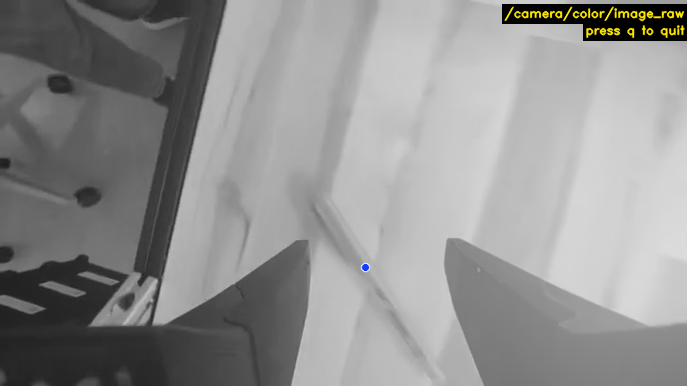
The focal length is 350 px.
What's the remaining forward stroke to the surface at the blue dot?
80 mm
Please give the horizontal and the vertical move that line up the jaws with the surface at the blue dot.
2 mm left / 56 mm down
